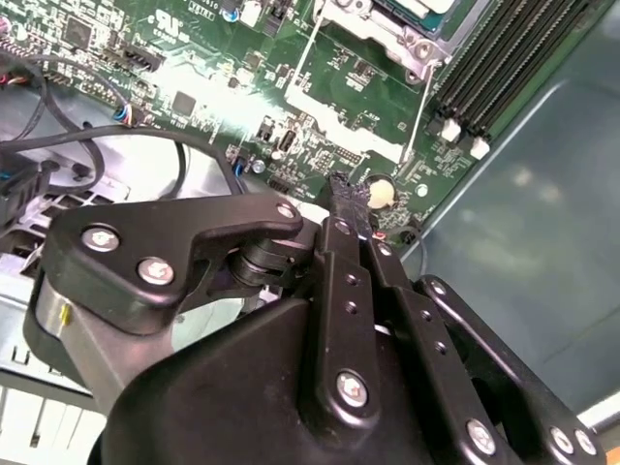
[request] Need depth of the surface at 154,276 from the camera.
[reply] 0.069 meters
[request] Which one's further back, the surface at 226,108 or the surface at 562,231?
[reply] The surface at 226,108
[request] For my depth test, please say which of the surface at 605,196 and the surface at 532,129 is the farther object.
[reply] The surface at 532,129
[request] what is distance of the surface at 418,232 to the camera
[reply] 0.238 meters
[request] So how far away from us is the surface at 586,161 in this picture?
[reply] 0.162 meters
